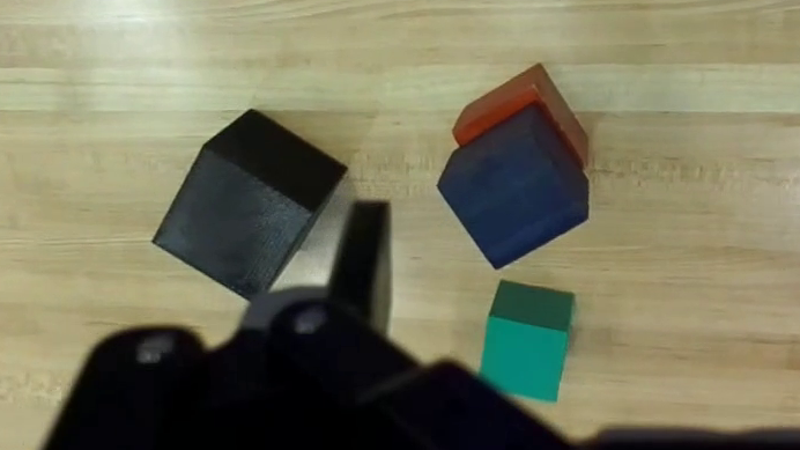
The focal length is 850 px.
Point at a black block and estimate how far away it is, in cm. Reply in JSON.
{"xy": [260, 184], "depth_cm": 42.7}
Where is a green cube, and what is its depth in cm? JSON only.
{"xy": [527, 334], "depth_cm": 45.8}
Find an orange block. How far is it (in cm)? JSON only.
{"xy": [527, 91], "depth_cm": 41.7}
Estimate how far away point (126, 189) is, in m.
0.520
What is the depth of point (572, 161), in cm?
40.8
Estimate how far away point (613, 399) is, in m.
0.517
